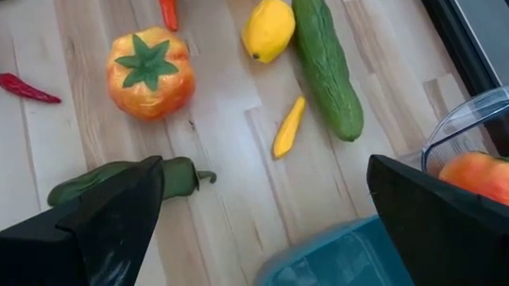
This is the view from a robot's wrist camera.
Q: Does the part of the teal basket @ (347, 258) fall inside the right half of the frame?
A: yes
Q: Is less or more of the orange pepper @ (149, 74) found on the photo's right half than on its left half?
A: less
